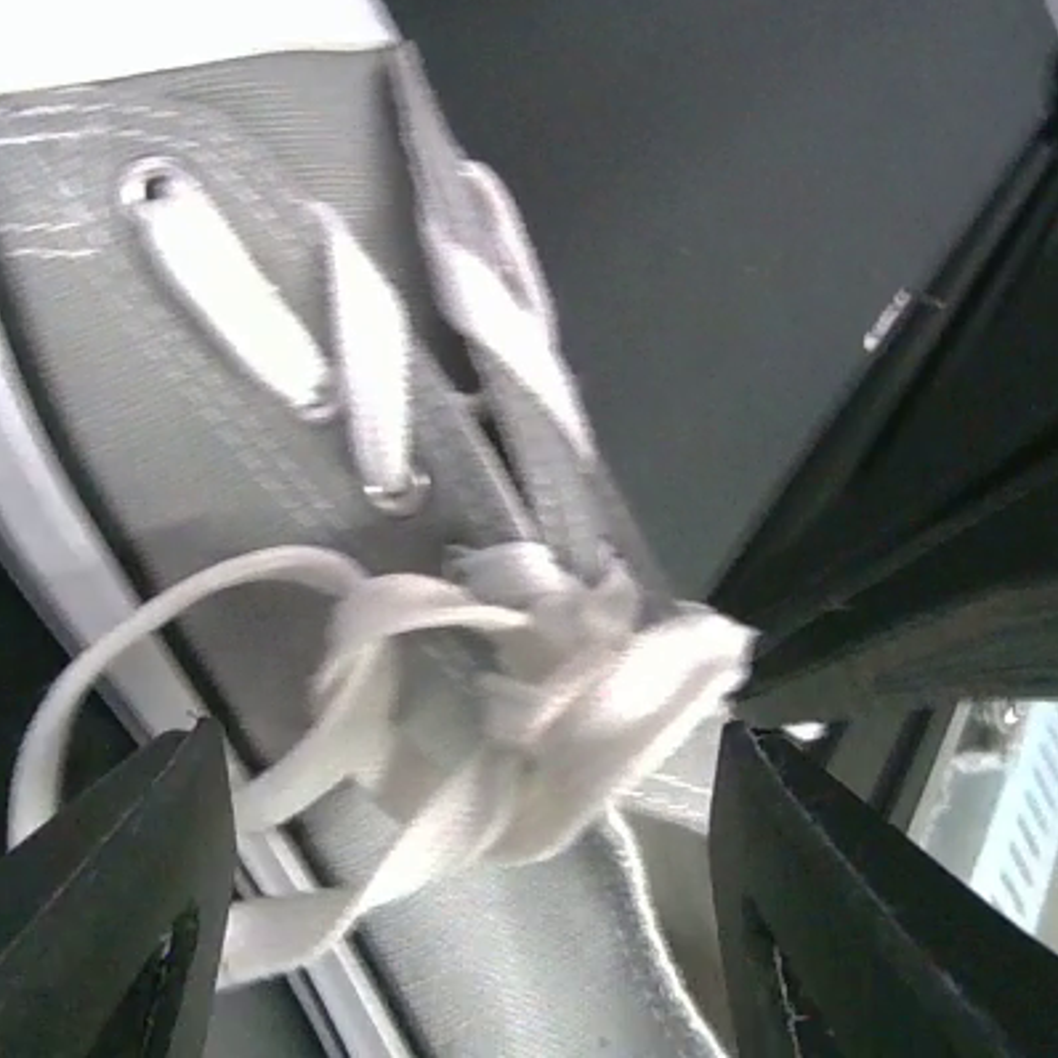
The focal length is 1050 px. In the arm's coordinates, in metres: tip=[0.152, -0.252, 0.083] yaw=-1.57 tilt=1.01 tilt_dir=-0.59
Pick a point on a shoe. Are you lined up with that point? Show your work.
Shoe: pixel (187, 248)
Spot straight below the gripper: (267, 786)
Offset right in the picture: about -0.018 m
Offset up in the picture: about 0.064 m
Picture right, in the arm's axes = (cos(yaw), sin(yaw)) = (cos(-1.57), sin(-1.57)) = (0.001, -1.000)
Picture up, in the arm's axes = (-sin(yaw), cos(yaw)) = (1.000, 0.001)
Move = offset right * picture right + offset up * picture up = -0.018 * (0.001, -1.000) + 0.064 * (1.000, 0.001) = (0.064, 0.018) m
New position = tip + move = (0.152, -0.252) + (0.064, 0.018) = (0.216, -0.234) m
Length of the move = sqrt(0.064^2 + 0.018^2) = 0.066 m
Lined up (within 0.02 m)? 0.066 >= 0.02, so no
